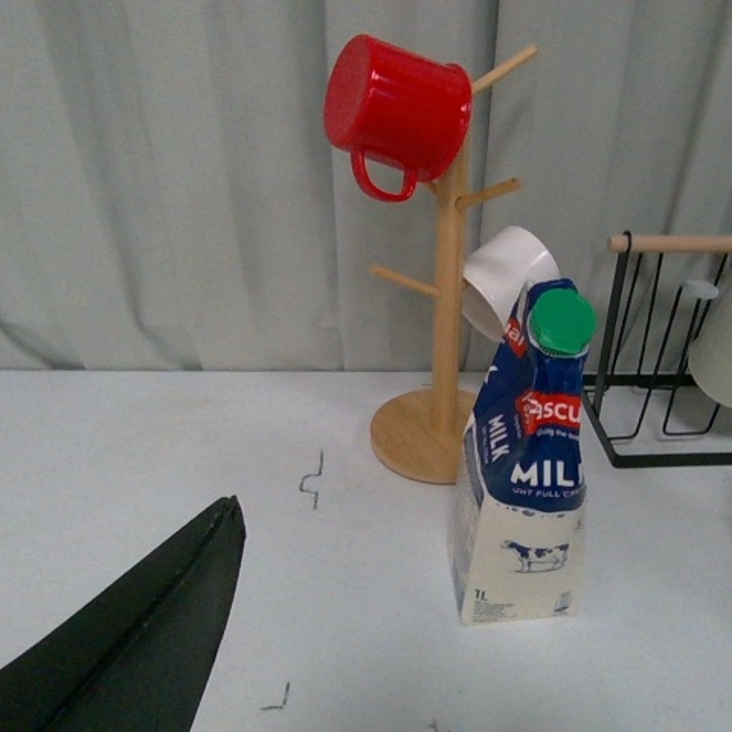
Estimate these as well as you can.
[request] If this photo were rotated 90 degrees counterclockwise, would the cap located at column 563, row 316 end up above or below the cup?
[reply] above
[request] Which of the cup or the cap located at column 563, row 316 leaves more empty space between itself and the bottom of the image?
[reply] the cup
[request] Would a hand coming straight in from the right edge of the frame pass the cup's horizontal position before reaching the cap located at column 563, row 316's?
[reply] no
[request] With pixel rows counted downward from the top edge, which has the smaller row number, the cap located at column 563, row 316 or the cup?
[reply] the cup
